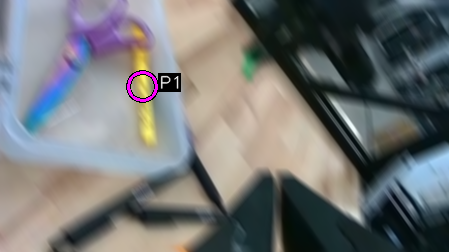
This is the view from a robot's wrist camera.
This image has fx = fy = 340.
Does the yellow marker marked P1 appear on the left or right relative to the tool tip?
left

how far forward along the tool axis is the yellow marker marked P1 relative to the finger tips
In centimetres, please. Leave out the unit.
21.7

